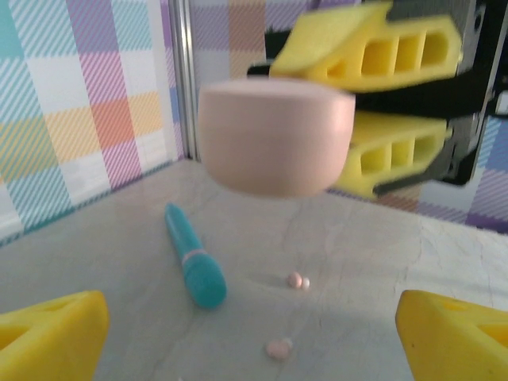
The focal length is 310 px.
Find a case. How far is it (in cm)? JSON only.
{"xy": [274, 135], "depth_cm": 6.8}
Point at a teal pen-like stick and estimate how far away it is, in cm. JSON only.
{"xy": [194, 259], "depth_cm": 37.8}
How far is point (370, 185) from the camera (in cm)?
11.8
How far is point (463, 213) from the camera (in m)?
0.58
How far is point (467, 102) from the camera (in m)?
0.13
